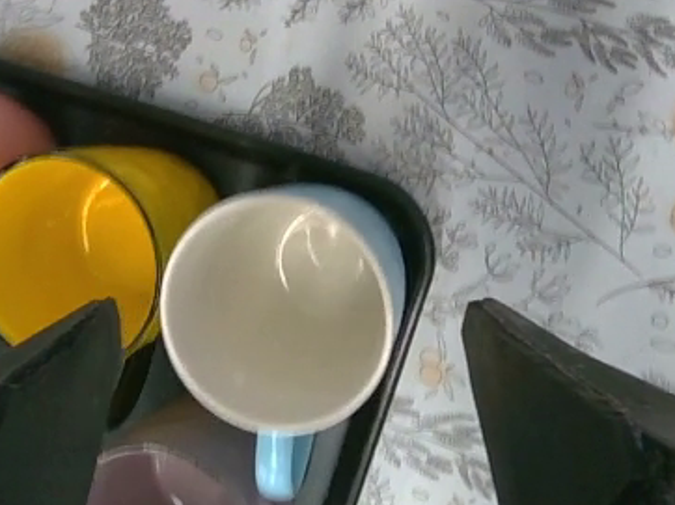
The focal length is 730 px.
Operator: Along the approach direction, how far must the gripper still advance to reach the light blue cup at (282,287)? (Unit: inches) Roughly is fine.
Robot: about 4 inches
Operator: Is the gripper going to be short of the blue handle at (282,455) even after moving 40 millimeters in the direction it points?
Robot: no
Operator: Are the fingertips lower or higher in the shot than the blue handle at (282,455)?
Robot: higher
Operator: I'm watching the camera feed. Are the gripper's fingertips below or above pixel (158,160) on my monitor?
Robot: below
